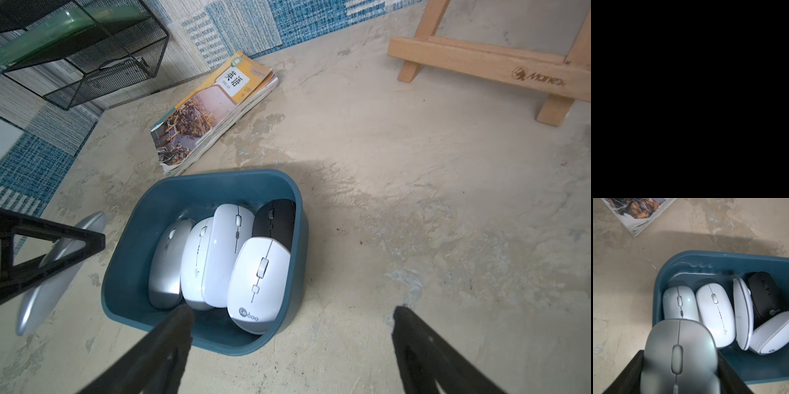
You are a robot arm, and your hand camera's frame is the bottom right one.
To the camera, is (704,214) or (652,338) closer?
(652,338)

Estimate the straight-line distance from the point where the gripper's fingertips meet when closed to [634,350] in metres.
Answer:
0.125

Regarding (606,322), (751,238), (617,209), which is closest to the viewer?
(617,209)

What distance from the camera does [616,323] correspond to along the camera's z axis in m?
0.169

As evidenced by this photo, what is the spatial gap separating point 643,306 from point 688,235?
13.8cm

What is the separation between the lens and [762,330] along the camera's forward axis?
19.0 centimetres

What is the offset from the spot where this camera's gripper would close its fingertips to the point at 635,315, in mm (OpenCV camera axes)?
(-84, -17, 80)

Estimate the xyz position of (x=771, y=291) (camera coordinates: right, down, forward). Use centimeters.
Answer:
(13.9, -0.8, 20.8)

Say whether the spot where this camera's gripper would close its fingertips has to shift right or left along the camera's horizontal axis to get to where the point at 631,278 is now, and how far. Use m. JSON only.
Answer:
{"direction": "left", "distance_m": 0.087}

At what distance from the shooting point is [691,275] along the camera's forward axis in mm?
189

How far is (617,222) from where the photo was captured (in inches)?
6.29

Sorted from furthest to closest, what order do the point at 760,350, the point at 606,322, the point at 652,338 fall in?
the point at 760,350 → the point at 606,322 → the point at 652,338

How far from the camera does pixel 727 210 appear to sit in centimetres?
20.3

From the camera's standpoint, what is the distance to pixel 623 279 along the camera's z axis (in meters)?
0.168

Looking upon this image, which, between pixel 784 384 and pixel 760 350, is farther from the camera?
pixel 784 384

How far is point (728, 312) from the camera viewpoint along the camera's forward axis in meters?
0.183

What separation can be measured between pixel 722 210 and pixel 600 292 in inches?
9.71

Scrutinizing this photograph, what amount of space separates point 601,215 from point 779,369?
35.8cm

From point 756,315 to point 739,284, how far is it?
6.6 centimetres

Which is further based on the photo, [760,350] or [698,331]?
[760,350]

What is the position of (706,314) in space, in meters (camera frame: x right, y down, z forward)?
(0.023, 0.027, 0.175)

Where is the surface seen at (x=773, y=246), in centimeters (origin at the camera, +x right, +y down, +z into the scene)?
(16.0, -9.2, 23.2)

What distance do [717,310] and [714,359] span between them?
11.1cm

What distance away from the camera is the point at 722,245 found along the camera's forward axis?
0.206m

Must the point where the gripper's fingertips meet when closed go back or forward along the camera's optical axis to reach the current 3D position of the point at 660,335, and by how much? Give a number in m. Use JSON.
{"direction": "back", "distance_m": 0.021}

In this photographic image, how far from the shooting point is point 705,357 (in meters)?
0.073

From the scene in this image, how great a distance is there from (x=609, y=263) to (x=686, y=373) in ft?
0.600
